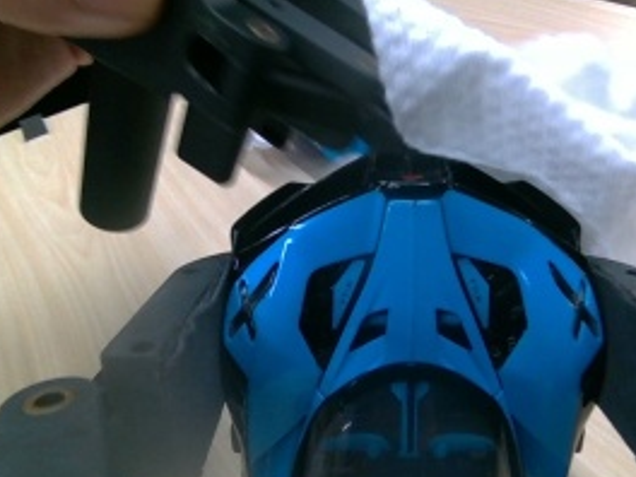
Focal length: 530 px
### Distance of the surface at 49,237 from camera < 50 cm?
yes

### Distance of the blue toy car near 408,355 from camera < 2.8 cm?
no

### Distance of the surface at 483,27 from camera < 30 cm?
no

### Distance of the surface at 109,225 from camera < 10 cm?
no

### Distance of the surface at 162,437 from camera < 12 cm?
yes

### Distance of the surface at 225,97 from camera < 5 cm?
no

